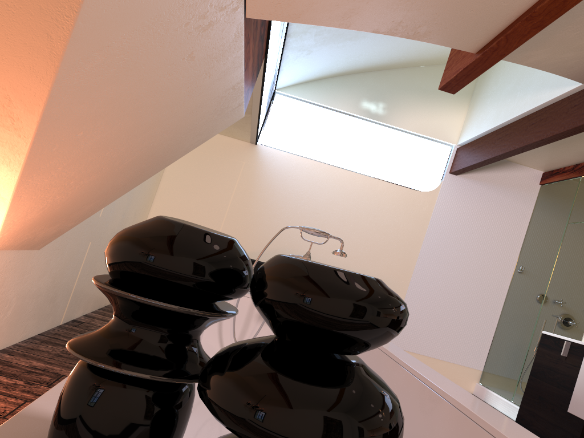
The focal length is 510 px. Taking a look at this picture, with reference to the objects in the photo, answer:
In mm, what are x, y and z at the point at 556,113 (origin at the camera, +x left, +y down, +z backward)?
(-1920, -909, -3663)

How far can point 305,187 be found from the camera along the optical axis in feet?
17.3

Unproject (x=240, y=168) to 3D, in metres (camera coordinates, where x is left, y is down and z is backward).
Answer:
(0.53, -0.73, -5.23)

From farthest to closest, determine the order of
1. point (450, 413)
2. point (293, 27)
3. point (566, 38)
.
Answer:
point (293, 27), point (566, 38), point (450, 413)

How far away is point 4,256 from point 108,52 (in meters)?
1.45

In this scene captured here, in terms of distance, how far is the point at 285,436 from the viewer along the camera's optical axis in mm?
307

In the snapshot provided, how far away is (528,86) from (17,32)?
163 inches

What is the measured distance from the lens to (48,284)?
301 centimetres

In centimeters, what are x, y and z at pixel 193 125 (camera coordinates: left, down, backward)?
(46, -53, -236)

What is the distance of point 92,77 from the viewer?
4.46ft

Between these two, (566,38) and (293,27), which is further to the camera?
(293,27)

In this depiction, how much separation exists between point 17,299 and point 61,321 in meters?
0.92

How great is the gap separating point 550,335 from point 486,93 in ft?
11.6

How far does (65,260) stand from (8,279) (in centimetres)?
71

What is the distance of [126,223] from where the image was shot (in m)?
4.38

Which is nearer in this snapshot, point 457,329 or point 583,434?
point 583,434

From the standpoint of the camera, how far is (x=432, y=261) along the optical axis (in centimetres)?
539

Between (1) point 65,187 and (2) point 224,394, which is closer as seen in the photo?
(2) point 224,394

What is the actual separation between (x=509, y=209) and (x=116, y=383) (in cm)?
570

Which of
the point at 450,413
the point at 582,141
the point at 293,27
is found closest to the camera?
the point at 450,413

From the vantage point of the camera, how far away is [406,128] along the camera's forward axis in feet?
17.8

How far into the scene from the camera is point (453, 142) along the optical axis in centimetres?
546

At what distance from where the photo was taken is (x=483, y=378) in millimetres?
5386
